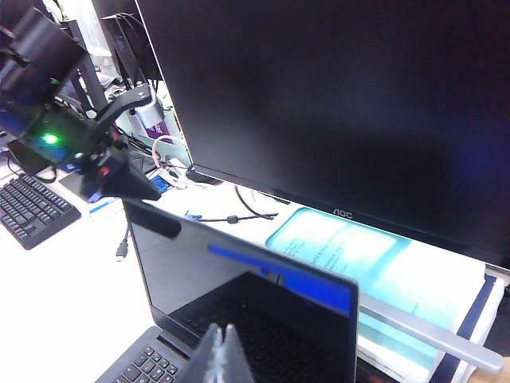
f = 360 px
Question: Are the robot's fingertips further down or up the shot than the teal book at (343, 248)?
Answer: In the shot, the robot's fingertips appear further down.

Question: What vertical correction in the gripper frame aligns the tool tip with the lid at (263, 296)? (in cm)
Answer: It's 19.0cm down.

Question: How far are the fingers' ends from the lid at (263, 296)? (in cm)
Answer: 26.5cm from the fingertips.

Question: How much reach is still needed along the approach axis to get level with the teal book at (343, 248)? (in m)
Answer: 0.312m forward.

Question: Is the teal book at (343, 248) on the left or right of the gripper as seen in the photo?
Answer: Right!

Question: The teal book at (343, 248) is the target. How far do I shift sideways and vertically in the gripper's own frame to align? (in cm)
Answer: Move the gripper 11.4cm right and 23.7cm down.

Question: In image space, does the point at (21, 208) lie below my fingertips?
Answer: No.

